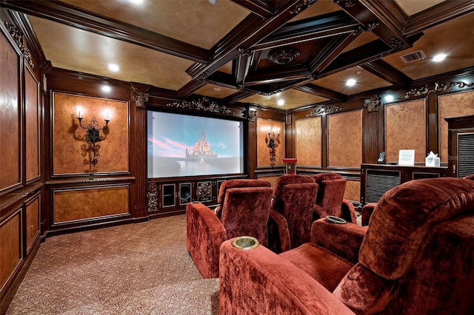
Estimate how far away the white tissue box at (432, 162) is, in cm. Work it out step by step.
Opposite edges: (425, 162), (440, 162)
Actual size ≈ 25.3 cm
Apparent size = 440 − 425 = 15 px
Focal length ≈ 210 px
Depth = focal length × actual size ÷ apparent size = 210 × 25.3 ÷ 15 = 354.2 cm
